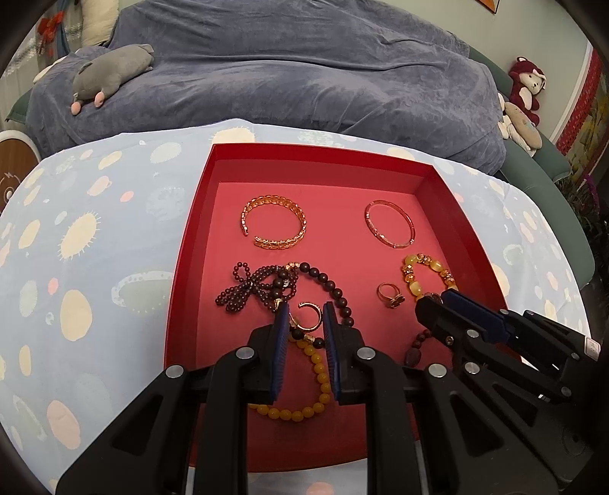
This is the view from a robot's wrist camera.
Farther one, the dark stone at 390,297 or the gold cuff at 274,226? The gold cuff
between the blue-grey blanket at 304,68 and the red tray at 319,160 which is further from camera The blue-grey blanket
Work out which of pixel 372,167 and pixel 445,85 is closer to the camera. Pixel 372,167
What's the distance to pixel 388,374 from the camera position? 6 cm
Is pixel 315,434 more remote from the camera than pixel 424,122? No
